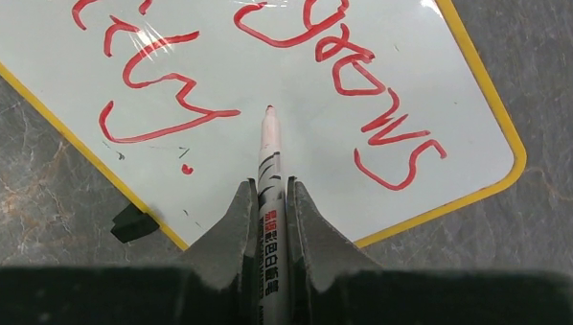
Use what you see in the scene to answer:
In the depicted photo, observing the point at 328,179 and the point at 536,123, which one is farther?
the point at 536,123

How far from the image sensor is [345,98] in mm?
205

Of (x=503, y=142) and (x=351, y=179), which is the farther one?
(x=351, y=179)

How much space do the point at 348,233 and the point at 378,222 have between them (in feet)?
0.066

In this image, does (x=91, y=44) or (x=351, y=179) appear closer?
(x=91, y=44)

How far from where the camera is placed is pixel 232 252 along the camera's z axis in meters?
0.083

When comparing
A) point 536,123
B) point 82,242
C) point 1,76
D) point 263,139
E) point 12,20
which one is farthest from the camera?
point 536,123

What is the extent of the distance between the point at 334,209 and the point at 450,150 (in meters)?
0.073

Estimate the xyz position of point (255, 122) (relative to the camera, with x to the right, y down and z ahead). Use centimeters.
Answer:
(-1.6, -2.2, 21.9)

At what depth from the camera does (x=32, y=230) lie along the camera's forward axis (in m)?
0.257

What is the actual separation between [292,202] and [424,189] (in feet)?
0.447

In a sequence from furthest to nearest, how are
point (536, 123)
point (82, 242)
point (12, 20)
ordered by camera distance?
point (536, 123), point (82, 242), point (12, 20)

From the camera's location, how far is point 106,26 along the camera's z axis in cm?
19.8

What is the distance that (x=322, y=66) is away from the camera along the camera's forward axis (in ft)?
0.647

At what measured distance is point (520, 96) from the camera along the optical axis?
0.476m

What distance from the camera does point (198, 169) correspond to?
24.1 cm

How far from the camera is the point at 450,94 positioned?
0.197 meters

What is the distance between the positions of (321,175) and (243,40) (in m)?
0.086

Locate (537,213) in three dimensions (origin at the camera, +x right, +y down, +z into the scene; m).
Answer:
(0.312, 0.063, 0.519)

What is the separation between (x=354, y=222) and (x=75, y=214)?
179mm

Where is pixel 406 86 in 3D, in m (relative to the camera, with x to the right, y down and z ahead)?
(0.058, -0.036, 0.197)

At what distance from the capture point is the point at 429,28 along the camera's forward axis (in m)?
0.181

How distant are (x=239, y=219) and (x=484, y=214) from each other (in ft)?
1.421
